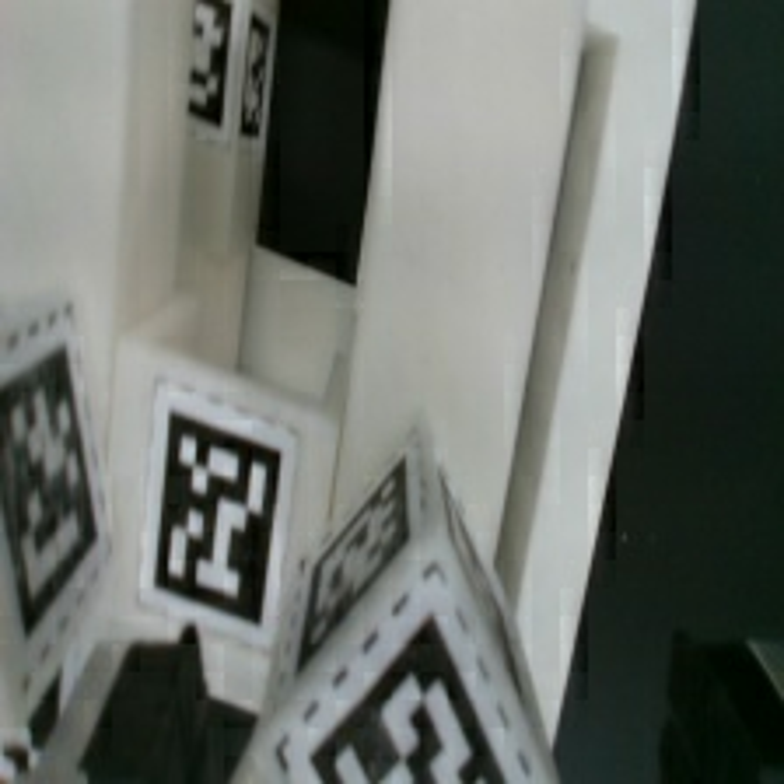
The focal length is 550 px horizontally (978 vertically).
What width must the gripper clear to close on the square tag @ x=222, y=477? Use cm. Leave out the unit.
2.5
